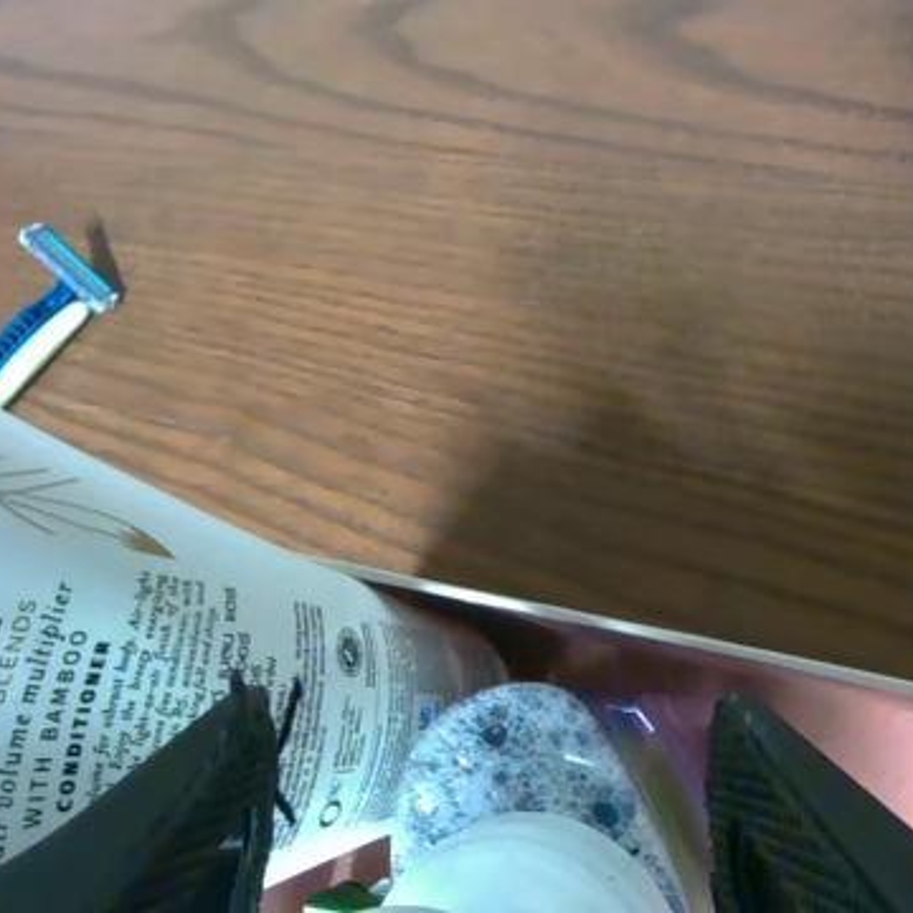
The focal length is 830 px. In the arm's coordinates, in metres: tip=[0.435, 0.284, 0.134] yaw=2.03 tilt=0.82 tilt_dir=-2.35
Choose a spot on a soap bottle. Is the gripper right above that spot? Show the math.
Soap bottle: pixel (503, 759)
Going straight down, the gripper lands at: (575, 751)
Gap right in the picture: about -0.011 m
Gap up in the picture: about -0.002 m
Picture right, in the arm's axes = (cos(yaw), sin(yaw)) = (cos(2.03), sin(2.03)) = (-0.443, 0.896)
Picture up, in the arm's axes = (-sin(yaw), cos(yaw)) = (-0.896, -0.443)
Move = gap right * picture right + gap up * picture up = -0.011 * (-0.443, 0.896) + (-0.002) * (-0.896, -0.443) = (0.007, -0.009) m
New position = tip + move = (0.435, 0.284) + (0.007, -0.009) = (0.442, 0.275) m
Length of the move = sqrt(0.007^2 + (-0.009)^2) = 0.011 m
Lined up (within 0.02 m)? 0.011 < 0.02, so yes
